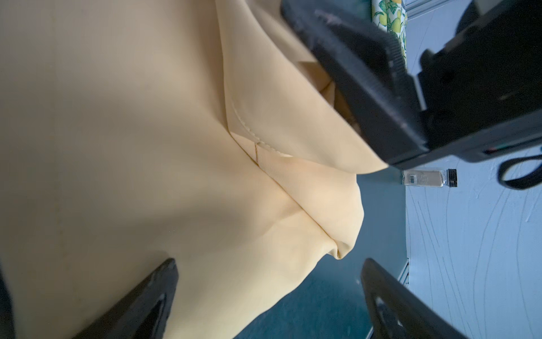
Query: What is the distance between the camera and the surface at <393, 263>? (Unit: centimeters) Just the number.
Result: 44.0
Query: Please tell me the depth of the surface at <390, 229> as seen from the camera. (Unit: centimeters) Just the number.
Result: 42.0
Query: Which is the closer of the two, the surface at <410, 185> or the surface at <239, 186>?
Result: surface at <239, 186>
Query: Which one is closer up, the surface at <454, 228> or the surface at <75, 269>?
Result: surface at <75, 269>
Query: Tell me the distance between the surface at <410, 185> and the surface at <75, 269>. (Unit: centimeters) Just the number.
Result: 60.8
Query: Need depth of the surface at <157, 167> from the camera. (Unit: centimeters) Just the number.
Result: 9.2
